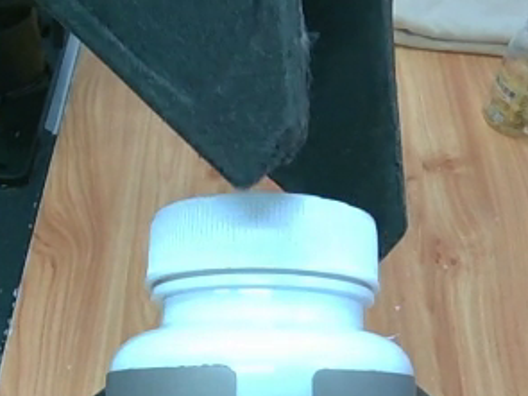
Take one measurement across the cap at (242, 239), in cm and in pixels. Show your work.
Real size ≈ 3.5 cm
Edge pixels: (151, 238), (377, 241)
Apparent size = √((377 - 151)² + (241 - 238)²) = 226 px
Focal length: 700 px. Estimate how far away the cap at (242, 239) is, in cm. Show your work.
Depth = focal length · real size / apparent size = 700 · 3.5 / 226 = 10.8 cm
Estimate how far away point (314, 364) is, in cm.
9.3
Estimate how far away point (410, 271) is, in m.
0.465
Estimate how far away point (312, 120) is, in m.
0.168
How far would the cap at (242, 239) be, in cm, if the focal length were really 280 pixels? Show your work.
Depth = focal length · real size / apparent size = 280 · 3.5 / 226 = 4.3 cm
